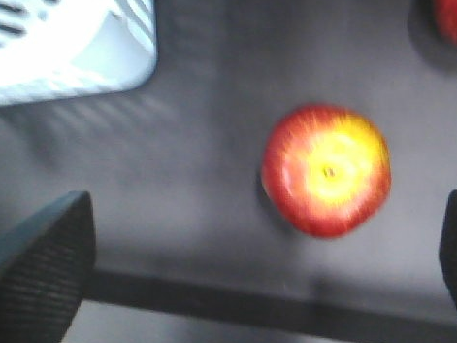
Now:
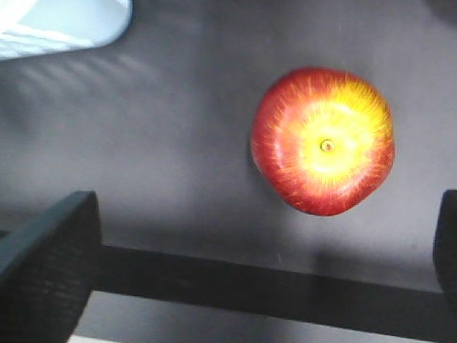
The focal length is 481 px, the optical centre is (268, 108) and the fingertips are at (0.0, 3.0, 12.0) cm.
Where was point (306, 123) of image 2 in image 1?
[311, 151]
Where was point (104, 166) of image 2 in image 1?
[122, 195]
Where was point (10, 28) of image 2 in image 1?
[60, 68]
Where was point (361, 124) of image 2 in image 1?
[361, 153]
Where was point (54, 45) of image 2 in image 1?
[88, 86]
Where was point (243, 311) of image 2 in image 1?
[251, 327]
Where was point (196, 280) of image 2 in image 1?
[205, 301]
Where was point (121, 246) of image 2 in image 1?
[133, 271]
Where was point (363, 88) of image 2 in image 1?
[362, 122]
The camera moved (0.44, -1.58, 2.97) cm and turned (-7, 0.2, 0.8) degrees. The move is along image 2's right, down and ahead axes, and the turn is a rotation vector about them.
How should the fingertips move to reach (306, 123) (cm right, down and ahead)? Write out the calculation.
Match in image 1: (311, 151)
Lens distortion: small
With the camera's turn undone = (311, 151) rotated by (7, -0.2, -0.8) degrees = (309, 92)
Disparity in y = 92 − 123 = -31 px
Pixels from centre = 92 − 108 = -16 px
Depth = (focal length × move down − pixels from centre × move ahead) / disparity = (481 × (-1.58) − (-16) × 2.97) / (-31) = (-759.98 − (-47.52)) / (-31) = -712.46 / (-31) = 23.0 cm
Right of the camera = (x − centre x) × depth / focal length = (306 − 268) × 23.0 / 481 = 1.8 cm
Down from the camera = (y − centre y) × depth / focal length = (123 − 108) × 23.0 / 481 = 0.7 cm
From the fingertips = (right, down, depth) − fingertips = (1.8, 0.7, 23.0) − (0.0, 3.0, 12.0) = (1.8, -2.3, 11.0) cm
Between the fingers? no
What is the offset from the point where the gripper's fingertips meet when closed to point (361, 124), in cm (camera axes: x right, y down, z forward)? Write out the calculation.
Match in image 1: (361, 153)
Lens distortion: small
With the camera's turn undone = (361, 153) rotated by (7, -0.2, -0.8) degrees = (359, 93)
Disparity in y = 93 − 124 = -31 px
Pixels from centre = 93 − 108 = -15 px
Depth = (focal length × move down − pixels from centre × move ahead) / disparity = (481 × (-1.58) − (-15) × 2.97) / (-31) = (-759.98 − (-44.55)) / (-31) = -715.43 / (-31) = 23.1 cm
Right of the camera = (x − centre x) × depth / focal length = (361 − 268) × 23.1 / 481 = 4.5 cm
Down from the camera = (y − centre y) × depth / focal length = (124 − 108) × 23.1 / 481 = 0.8 cm
From the fingertips = (right, down, depth) − fingertips = (4.5, 0.8, 23.1) − (0.0, 3.0, 12.0) = (4.5, -2.2, 11.1) cm
Between the fingers? no
